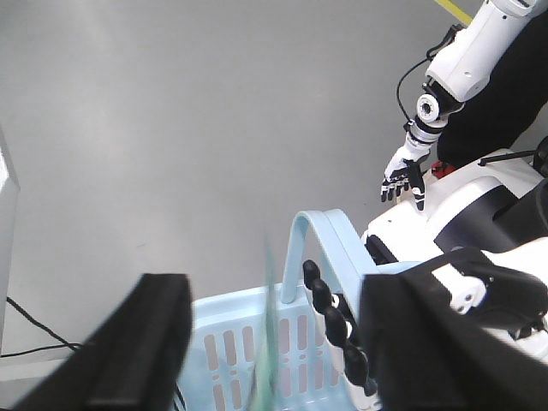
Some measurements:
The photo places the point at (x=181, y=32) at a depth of 218 cm.
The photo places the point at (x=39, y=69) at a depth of 205 cm.
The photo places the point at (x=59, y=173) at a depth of 160 cm.
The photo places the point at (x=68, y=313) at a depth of 125 cm.
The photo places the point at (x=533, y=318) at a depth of 32 cm.
